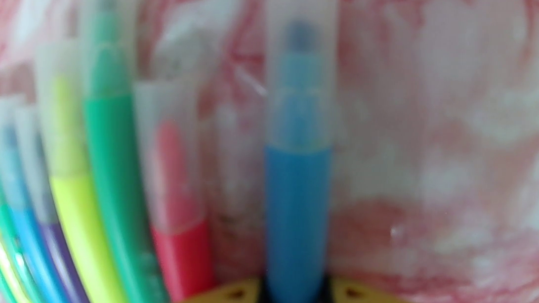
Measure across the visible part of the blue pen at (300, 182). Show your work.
Real size ≈ 1.4 cm
Opposite edges: (265, 182), (329, 182)
Size in pixels = 329 − 265 = 64 px
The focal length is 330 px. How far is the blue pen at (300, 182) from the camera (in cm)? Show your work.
Depth = focal length × real size ÷ size in pixels = 330 × 1.4 ÷ 64 = 7.2 cm
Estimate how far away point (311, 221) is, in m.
0.072
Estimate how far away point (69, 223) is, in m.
0.075
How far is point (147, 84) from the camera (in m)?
0.071
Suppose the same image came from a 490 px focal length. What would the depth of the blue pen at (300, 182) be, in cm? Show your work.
Depth = focal length × real size ÷ size in pixels = 490 × 1.4 ÷ 64 = 10.7 cm
